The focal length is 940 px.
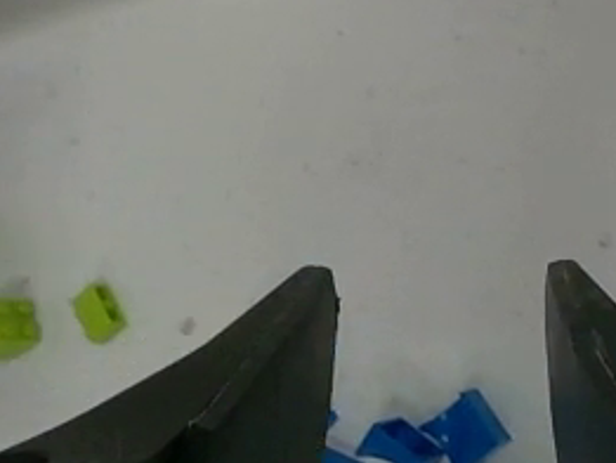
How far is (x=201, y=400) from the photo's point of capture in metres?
0.095

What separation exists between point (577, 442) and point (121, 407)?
1.83 inches

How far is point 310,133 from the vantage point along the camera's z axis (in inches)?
10.74

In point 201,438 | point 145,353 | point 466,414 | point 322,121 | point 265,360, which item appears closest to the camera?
point 201,438

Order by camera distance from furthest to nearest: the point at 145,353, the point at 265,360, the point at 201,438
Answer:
the point at 145,353 → the point at 265,360 → the point at 201,438

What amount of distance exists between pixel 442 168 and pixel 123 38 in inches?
4.96

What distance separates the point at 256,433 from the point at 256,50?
0.203 meters

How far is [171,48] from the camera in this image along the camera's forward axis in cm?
30.4

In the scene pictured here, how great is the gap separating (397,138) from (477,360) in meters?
0.064

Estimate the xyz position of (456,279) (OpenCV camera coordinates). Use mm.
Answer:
(39, 13, 244)

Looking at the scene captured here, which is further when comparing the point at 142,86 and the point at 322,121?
the point at 142,86

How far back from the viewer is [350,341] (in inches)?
10.23

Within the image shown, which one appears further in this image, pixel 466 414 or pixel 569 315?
pixel 466 414

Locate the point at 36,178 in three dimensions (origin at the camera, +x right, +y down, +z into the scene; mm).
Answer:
(-89, -18, 332)

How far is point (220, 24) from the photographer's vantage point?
295 mm

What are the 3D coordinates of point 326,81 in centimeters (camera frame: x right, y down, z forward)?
(0.6, -4.3, 27.1)

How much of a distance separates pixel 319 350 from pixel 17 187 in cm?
22.8

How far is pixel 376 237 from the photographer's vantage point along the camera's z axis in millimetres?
258

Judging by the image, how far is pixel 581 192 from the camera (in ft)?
0.744

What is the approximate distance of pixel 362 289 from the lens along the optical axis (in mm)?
259

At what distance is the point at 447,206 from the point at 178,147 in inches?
3.73

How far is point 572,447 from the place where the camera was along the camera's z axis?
0.103 meters
